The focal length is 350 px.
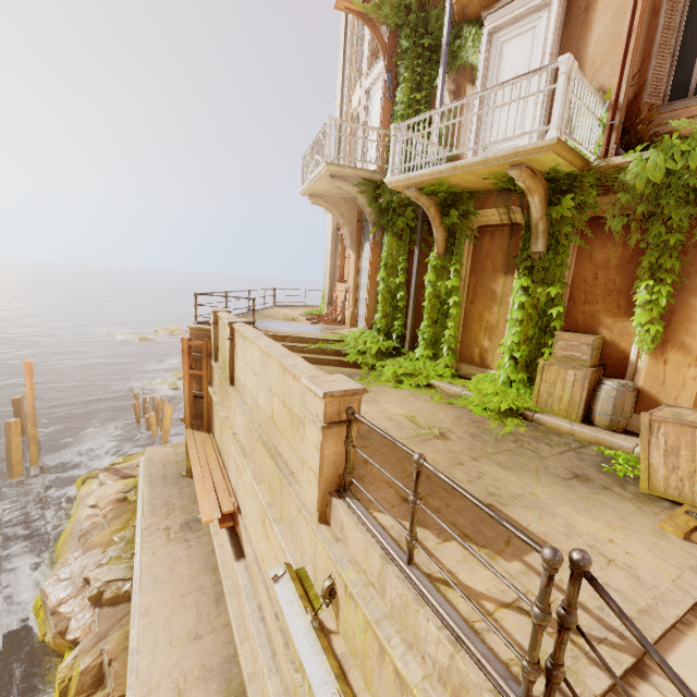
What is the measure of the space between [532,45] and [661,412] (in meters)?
7.36

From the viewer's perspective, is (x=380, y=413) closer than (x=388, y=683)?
No

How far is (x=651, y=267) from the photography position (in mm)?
5531

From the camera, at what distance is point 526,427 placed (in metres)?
6.14

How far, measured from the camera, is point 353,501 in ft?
12.1

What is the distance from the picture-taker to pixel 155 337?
49875 mm

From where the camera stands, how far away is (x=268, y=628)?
5.64 metres

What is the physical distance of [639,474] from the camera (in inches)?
186

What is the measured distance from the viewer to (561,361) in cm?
650

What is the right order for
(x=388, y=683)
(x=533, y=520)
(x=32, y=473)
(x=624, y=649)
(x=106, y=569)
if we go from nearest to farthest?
(x=624, y=649)
(x=388, y=683)
(x=533, y=520)
(x=106, y=569)
(x=32, y=473)

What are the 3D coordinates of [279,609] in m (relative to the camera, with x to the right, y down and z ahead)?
(-1.06, 4.00, 5.35)

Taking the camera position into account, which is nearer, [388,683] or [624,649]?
[624,649]

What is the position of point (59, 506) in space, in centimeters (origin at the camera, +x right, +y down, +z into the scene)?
(-1275, 699, 1537)

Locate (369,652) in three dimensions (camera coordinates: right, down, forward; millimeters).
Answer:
(183, 2622, 3002)

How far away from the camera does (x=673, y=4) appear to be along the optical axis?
18.2ft

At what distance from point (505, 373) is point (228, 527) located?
7.00 m

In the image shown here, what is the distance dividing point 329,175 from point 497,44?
4.60 meters

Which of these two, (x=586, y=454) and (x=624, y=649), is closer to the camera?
(x=624, y=649)

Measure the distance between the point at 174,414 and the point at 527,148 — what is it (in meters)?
26.9

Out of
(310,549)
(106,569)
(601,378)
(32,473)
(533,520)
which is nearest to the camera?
(533,520)

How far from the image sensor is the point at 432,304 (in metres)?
8.85

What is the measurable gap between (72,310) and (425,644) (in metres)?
93.5

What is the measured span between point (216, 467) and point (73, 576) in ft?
16.9
